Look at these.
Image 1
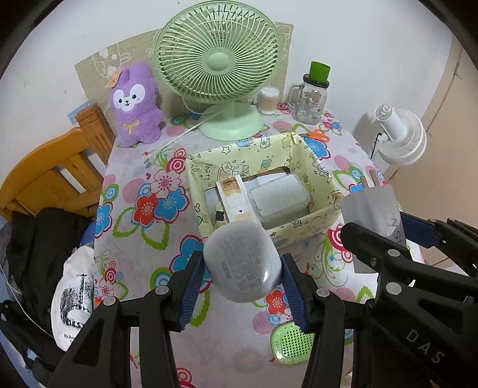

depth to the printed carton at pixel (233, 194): 29.9 centimetres
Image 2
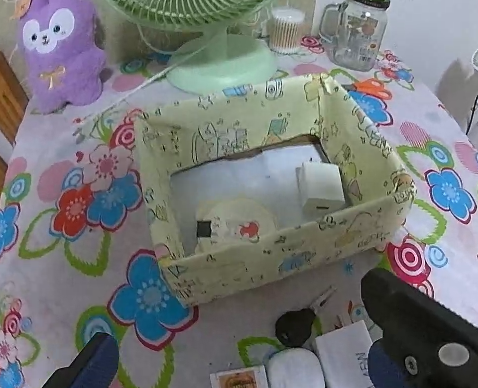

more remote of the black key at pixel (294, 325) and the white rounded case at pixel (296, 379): the black key
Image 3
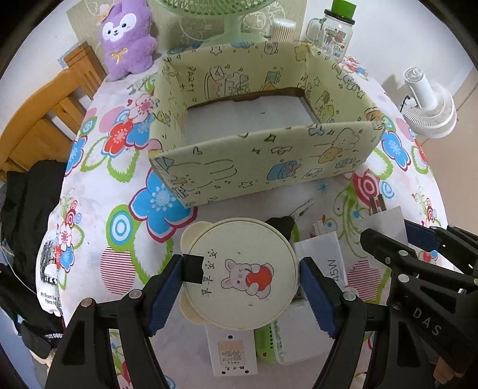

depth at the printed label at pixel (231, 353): 13.4 centimetres
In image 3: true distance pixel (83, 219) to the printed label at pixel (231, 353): 25.2 centimetres
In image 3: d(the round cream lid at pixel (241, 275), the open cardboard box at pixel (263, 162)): 7.9 centimetres
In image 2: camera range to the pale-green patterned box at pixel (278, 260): 21.3 centimetres
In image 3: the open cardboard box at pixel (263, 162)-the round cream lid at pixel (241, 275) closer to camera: the round cream lid
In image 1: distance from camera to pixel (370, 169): 40.0 centimetres
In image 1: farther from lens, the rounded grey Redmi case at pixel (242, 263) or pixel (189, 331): pixel (189, 331)
